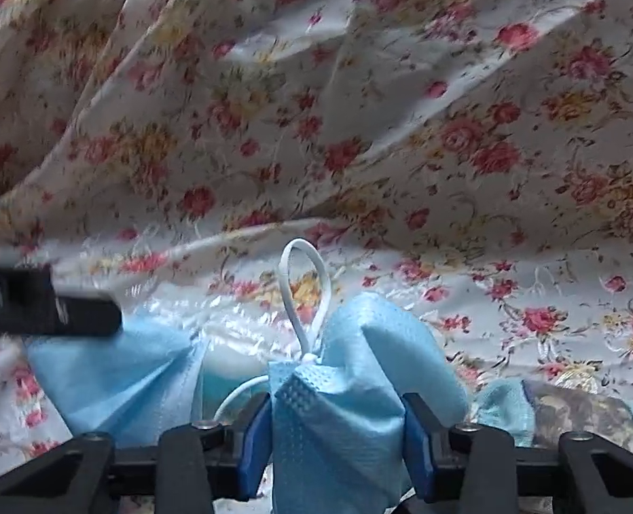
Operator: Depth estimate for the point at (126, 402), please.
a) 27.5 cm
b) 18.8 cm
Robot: b)
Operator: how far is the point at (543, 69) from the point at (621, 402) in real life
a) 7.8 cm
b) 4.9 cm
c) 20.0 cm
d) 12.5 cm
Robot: c)
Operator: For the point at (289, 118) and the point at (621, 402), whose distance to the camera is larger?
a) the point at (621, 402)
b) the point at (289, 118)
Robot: b)
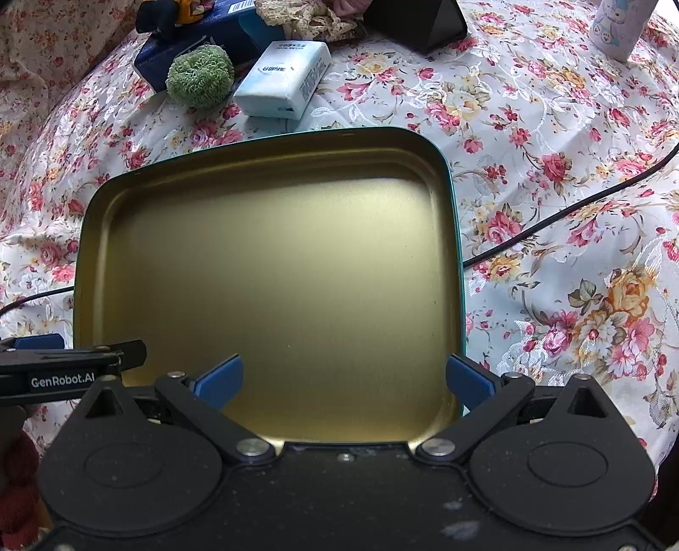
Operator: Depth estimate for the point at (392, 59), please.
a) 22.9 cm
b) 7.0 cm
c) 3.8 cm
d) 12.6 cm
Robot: a)
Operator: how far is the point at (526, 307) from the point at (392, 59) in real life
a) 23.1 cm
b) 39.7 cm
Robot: a)
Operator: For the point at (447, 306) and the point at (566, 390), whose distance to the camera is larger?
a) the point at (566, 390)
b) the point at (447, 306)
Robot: b)
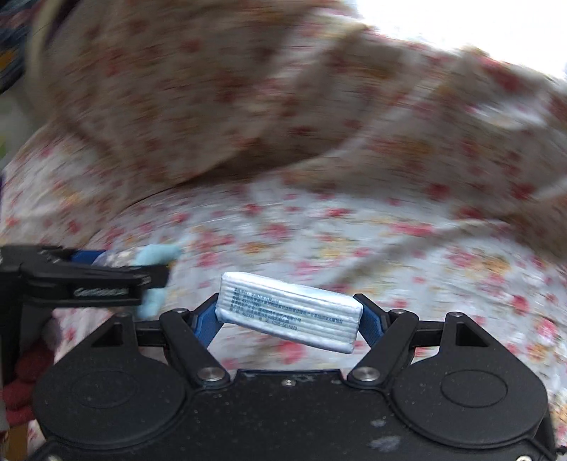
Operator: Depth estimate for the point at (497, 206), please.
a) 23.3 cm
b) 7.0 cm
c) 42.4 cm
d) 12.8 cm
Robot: a)
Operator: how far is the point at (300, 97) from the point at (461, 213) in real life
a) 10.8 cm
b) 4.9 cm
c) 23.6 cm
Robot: c)
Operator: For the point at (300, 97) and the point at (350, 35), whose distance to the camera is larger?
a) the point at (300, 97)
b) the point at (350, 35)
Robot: a)
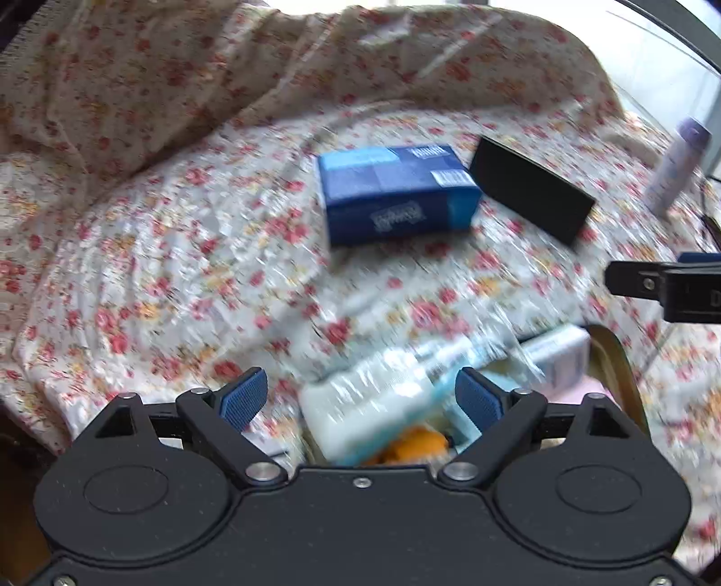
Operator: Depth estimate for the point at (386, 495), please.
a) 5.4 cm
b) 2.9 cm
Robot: a)
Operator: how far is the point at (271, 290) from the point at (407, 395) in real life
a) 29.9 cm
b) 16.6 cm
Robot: b)
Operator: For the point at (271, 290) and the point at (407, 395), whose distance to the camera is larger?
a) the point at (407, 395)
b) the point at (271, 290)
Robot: b)
